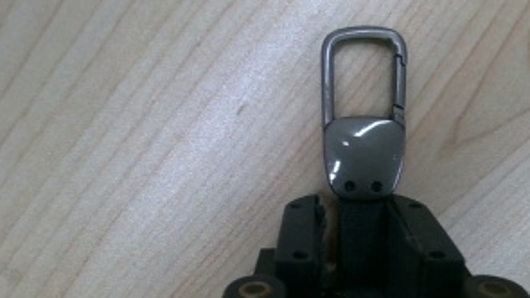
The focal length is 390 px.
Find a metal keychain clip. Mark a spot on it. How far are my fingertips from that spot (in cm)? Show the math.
Where the fingertips would meet: pixel (346, 232), depth ≈ 11.4 cm
Metal keychain clip: pixel (363, 139), depth ≈ 8.5 cm
Ahead = object depth - fingertip depth = 8.5 - 11.4 = -2.9 cm
Right of the fingertips ≈ 0.2 cm
Down from the fingertips ≈ -2.2 cm
Straight-line distance = sqrt(ahead^2 + right^2 + down^2) = sqrt((-2.9)^2 + 0.2^2 + (-2.2)^2) = 3.6 cm
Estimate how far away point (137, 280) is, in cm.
11.8
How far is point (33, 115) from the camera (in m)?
0.107
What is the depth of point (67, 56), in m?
0.103
